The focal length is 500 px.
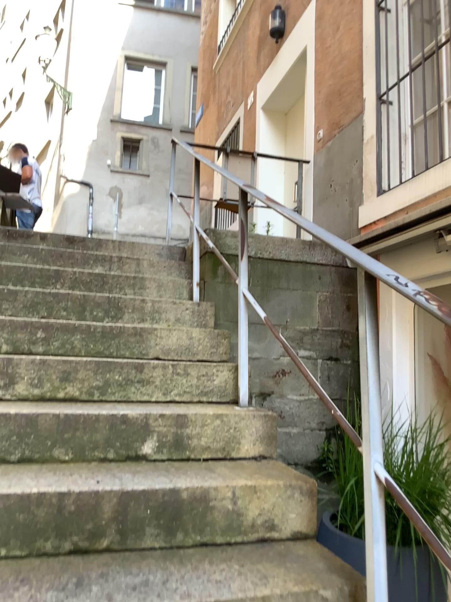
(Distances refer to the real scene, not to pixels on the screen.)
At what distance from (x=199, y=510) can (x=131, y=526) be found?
0.20 meters

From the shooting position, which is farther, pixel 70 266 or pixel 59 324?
pixel 70 266

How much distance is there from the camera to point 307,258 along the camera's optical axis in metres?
3.38

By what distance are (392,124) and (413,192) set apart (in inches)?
32.3

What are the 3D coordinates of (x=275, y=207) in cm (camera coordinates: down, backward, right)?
(-31, -170, 16)

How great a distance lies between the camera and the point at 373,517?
3.49 feet

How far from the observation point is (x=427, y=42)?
3.04 m

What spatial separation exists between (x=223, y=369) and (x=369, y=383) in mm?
1144

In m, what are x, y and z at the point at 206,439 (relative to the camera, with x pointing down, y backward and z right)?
(0.50, -1.78, -0.07)

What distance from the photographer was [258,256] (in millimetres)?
3307

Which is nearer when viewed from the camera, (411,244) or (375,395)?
(375,395)

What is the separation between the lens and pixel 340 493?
6.75 feet

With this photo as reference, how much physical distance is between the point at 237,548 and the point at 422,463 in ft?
2.92

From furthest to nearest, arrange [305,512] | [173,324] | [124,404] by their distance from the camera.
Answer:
[173,324], [124,404], [305,512]

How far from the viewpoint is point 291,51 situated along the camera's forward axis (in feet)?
16.1

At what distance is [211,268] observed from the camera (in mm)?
3377

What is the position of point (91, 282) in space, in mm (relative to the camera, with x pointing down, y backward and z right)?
(-98, -2873, -777)

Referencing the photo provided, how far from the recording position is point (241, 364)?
6.54 feet

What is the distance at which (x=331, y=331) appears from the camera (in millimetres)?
3324

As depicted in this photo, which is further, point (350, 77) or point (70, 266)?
point (350, 77)

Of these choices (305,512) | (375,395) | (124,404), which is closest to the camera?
(375,395)

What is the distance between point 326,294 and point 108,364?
1.76 meters

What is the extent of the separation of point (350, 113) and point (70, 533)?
3413 mm
